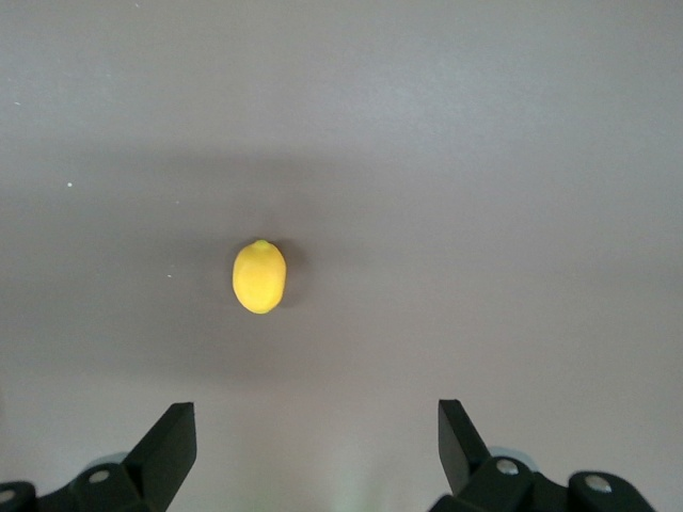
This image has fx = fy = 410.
the spot at pixel x=592, y=406 camera range (cm)	58.0
the spot at pixel x=570, y=370 observed depth (cm)	56.3
deeper of the spot at pixel x=61, y=284 and the spot at pixel x=551, y=86	spot at pixel x=61, y=284
the spot at pixel x=570, y=370 distance from the spot at pixel x=592, y=406 (cm)	7.2
the spot at pixel x=306, y=394 distance to camera (cm)	58.3
distance the spot at pixel x=61, y=284 to the spot at pixel x=551, y=86 (cm)	65.0
depth of the spot at pixel x=154, y=427 (cm)	12.8
depth at the spot at pixel x=179, y=212 (cm)	50.8
